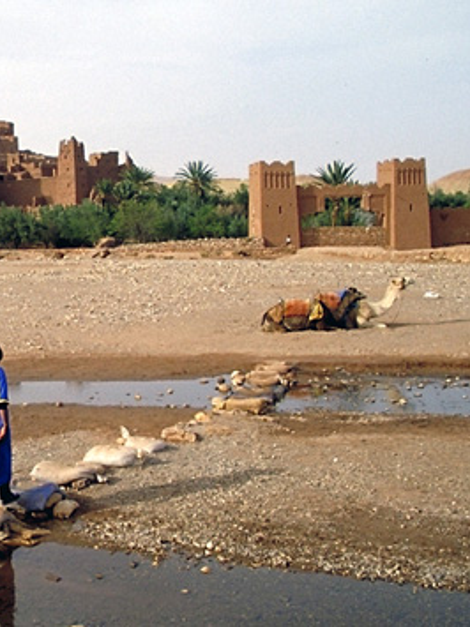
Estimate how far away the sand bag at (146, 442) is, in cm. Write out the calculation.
Endpoints: (120, 431), (166, 447)
Real size: about 42.1 cm
Size in the image = sqrt((166 - 120)^2 + (447 - 431)^2) = 49 px
Focal length: about 950 px
Distance from the camera = focal length * real size / size in the image = 950 * 42.1 / 49 = 816.2 cm
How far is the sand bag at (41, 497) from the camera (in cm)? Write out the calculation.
Endpoints: (16, 503), (60, 490)
Real size: about 32.5 cm
Size in the image = sqrt((60 - 16)^2 + (503 - 490)^2) = 46 px
Distance from the camera = focal length * real size / size in the image = 950 * 32.5 / 46 = 671.2 cm
